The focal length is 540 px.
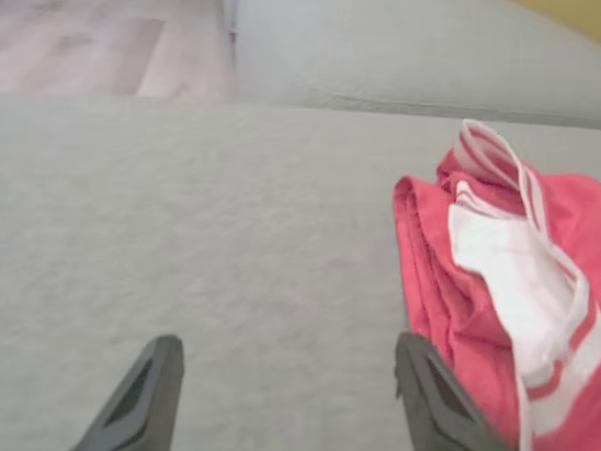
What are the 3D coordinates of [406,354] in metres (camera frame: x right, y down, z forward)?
(0.020, 0.024, 0.099)

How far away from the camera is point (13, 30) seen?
1.845 m

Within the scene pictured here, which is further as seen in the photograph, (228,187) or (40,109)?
(40,109)

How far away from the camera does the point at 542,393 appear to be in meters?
0.141

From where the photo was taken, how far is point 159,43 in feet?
6.264

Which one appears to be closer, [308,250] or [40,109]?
[308,250]

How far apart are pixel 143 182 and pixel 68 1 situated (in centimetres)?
240.1

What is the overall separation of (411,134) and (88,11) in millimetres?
2181

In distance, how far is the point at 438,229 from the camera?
0.212 meters

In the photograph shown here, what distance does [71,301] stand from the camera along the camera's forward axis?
177 mm

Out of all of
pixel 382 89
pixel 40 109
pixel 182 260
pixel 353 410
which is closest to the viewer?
pixel 353 410

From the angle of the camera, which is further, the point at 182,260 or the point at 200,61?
the point at 200,61

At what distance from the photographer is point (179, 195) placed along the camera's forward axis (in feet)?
0.800

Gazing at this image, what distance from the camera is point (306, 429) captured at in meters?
0.145

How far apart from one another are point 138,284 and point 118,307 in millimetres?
13

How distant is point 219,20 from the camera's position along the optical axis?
2321 millimetres

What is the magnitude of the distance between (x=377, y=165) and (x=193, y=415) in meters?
0.185

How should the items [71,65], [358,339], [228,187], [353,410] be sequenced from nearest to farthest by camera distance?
1. [353,410]
2. [358,339]
3. [228,187]
4. [71,65]

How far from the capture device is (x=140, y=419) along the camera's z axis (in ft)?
0.251

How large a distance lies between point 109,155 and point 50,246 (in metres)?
0.085

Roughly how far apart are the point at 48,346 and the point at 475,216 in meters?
0.158

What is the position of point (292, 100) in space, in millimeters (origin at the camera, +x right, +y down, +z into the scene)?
(-9, -135, 619)

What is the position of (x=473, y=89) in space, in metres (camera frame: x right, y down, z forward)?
(0.185, -0.144, 0.608)
